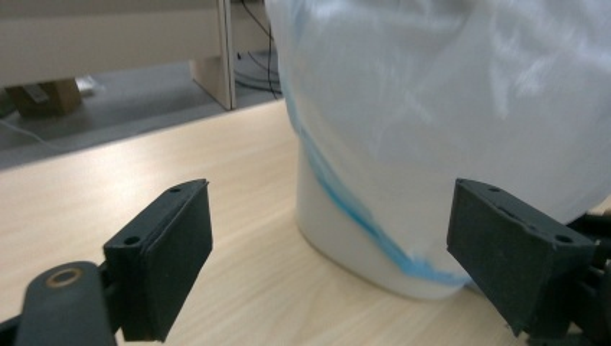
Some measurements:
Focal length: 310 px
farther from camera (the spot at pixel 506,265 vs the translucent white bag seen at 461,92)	The translucent white bag seen at 461,92
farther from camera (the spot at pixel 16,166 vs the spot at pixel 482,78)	The spot at pixel 16,166
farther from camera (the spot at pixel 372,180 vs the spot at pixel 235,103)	The spot at pixel 235,103
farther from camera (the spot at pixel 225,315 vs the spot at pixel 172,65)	The spot at pixel 172,65
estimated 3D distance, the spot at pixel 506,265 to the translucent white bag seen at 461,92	9.1 cm
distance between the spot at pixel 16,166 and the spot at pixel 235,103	101.1 cm
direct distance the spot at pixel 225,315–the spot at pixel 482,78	24.4 cm
